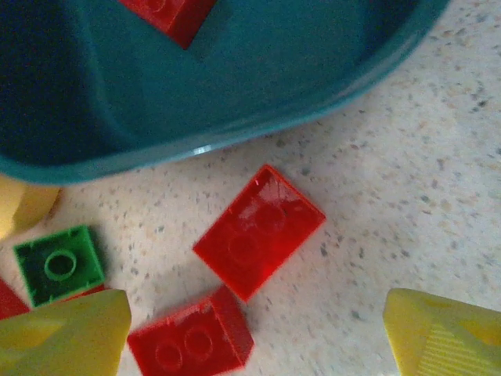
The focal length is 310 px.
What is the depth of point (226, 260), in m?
0.12
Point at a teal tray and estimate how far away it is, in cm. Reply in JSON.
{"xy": [103, 98], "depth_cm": 15.6}
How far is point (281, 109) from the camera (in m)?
0.07
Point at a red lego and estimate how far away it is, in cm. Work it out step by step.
Position in the image: (270, 218)
Edges: (216, 273), (296, 190)
Size in pixels = sqrt((296 - 216)^2 + (273 - 190)^2) = 115 px
Actual size ≈ 4.7 cm
Depth = focal length * actual size / size in pixels = 310 * 4.7 / 115 = 12.7 cm
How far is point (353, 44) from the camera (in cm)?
12.8
